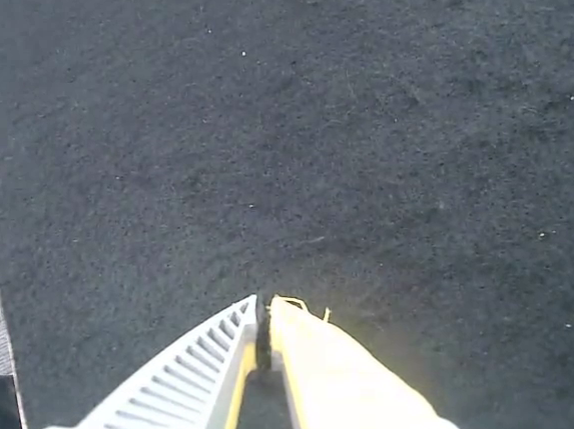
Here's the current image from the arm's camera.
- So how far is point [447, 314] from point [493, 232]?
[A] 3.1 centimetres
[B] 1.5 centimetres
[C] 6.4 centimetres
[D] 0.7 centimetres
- [A] 3.1 centimetres
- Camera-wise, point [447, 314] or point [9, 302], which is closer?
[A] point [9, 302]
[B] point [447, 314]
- [B] point [447, 314]
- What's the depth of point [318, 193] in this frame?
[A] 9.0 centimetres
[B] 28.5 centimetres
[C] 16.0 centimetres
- [C] 16.0 centimetres
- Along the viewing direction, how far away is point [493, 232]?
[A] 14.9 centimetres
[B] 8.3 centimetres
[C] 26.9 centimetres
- [A] 14.9 centimetres
